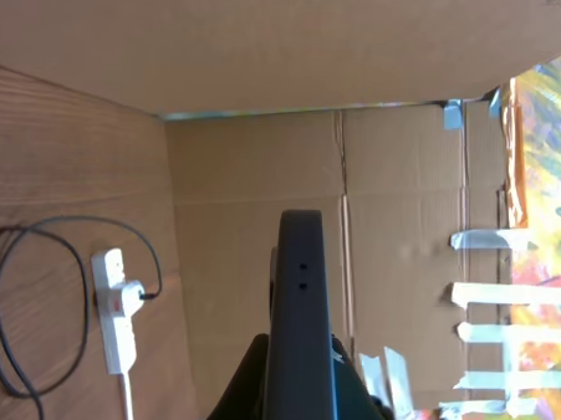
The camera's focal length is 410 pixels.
**Question:** So how far away from us is the point near (x=302, y=286) in this picture? Give it in inches. Format: JSON
**Answer:** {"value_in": 3.6}

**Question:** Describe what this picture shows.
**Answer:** A dark gripper or camera part points toward flattened brown cardboard held with strips of tape, with a white power strip and a black cable on a wood-like surface to the left and a colourful patterned area at the right.

**Question:** What is the depth value of the socket strip near (x=116, y=323)? Give it in inches. Format: JSON
**Answer:** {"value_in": 26.3}

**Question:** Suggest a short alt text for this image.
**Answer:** A black device in front of taped cardboard, beside a white power strip and a looping black cable.

**Question:** Measure the socket strip near (x=116, y=323) to the point near (x=302, y=286), straight line. Give it in inches. Format: JSON
**Answer:** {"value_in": 25.9}

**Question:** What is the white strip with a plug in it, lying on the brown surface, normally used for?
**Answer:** It is used to supply mains electricity to plugged-in devices.

**Question:** The spot at pixel (x=166, y=123) is how far from the spot at pixel (x=376, y=281)? Give it in inches. Format: JSON
**Answer:** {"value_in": 26.2}

